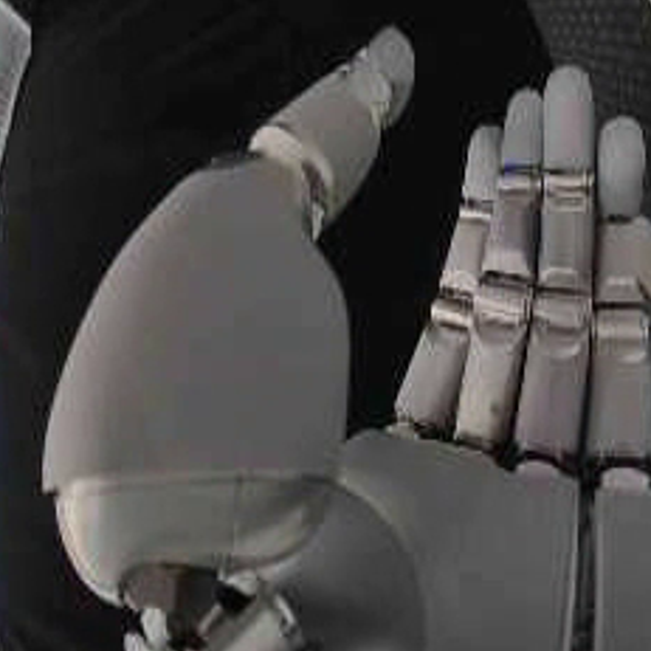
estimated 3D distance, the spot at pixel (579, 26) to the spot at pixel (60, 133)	1469 millimeters.
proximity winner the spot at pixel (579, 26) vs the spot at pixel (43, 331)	The spot at pixel (579, 26).
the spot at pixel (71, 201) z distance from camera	1044 millimeters.
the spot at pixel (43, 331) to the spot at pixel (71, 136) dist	514 millimeters.
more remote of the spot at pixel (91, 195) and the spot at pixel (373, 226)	The spot at pixel (91, 195).
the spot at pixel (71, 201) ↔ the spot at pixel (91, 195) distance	103 millimeters.
